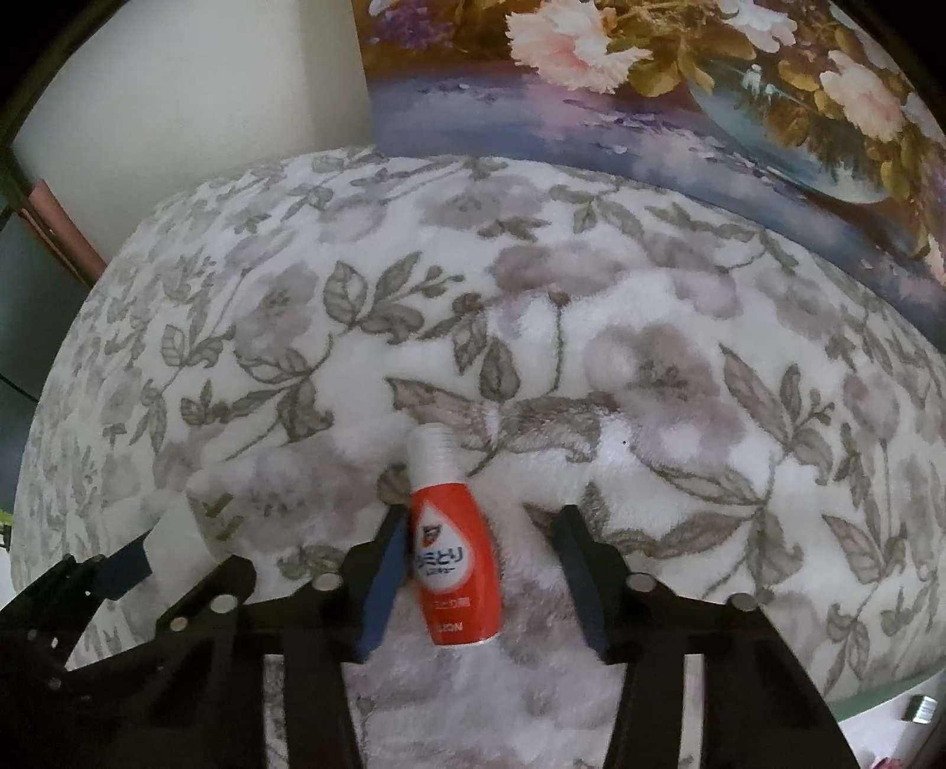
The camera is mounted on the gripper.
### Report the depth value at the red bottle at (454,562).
10.4cm

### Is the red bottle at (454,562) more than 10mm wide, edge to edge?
yes

